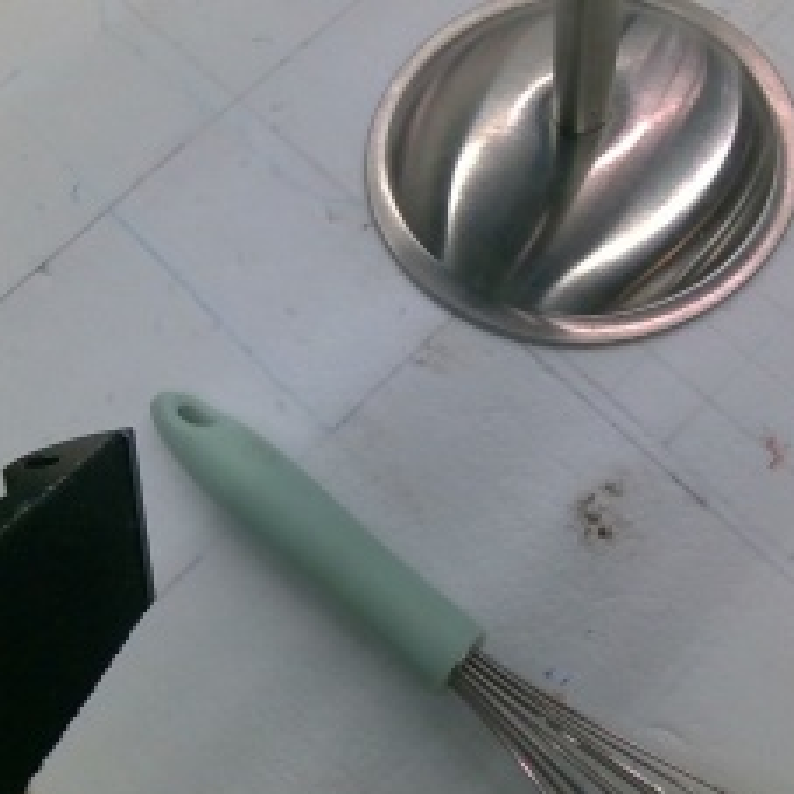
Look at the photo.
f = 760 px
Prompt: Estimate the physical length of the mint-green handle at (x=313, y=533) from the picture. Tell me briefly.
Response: close to 123 mm

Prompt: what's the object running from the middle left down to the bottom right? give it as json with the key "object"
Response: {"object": "whisk"}

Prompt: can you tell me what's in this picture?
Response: a whisk with a mint-green handle lies on a marked-up white surface near a round, shiny metal object with a rod sticking up from it, with a black piece at the left edge.

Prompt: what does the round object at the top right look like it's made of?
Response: shiny metal, probably stainless steel

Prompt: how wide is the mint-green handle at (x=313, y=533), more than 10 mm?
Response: Yes

